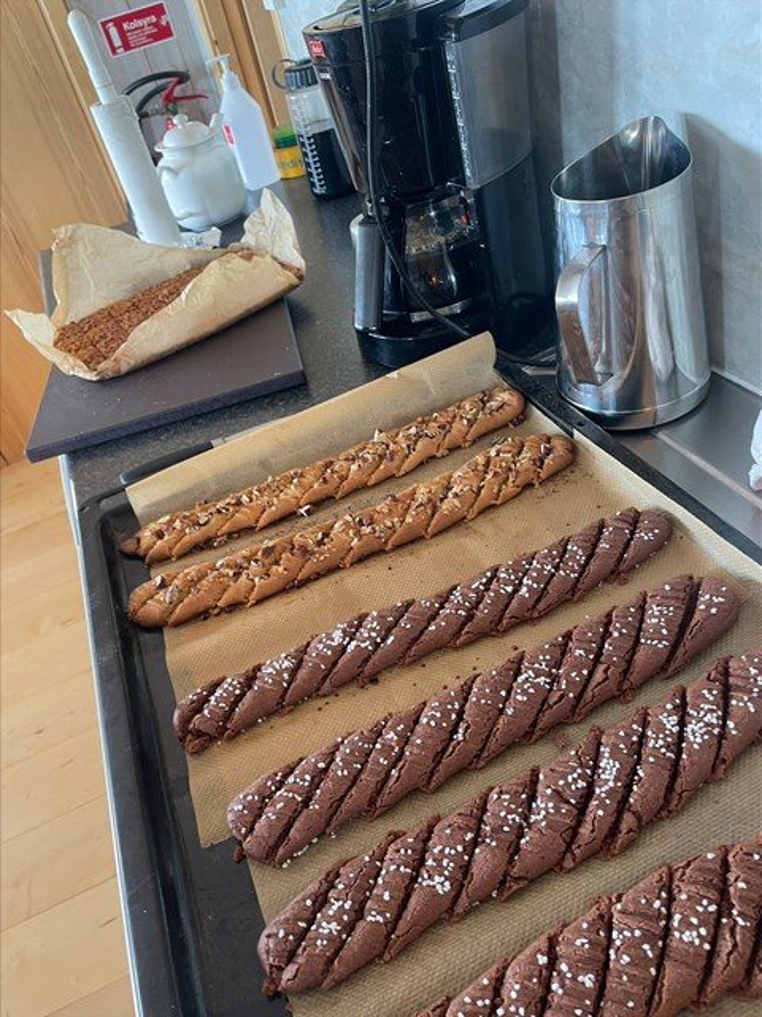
> Find how much deeper the white ceramic jar near (200, 174) is than the chocolate cookie dough log near (492, 720) in this image. Give it in meters.
0.629 meters
> So how far away from us is the stainless steel pitcher in this picture in meters?
0.924 meters
> How much distance separates the camera from the parchment paper near (148, 264) in meters?
1.340 meters
> Is pixel (610, 185) less than 0.7 meters from the camera?
No
> How far is the parchment paper near (148, 264) from the soap dispenser near (245, 129) in meters?
0.342 meters
> Which is the more distant of pixel (275, 752) and the soap dispenser?
The soap dispenser
> Camera distance of pixel (357, 469) in meters?
1.043 meters
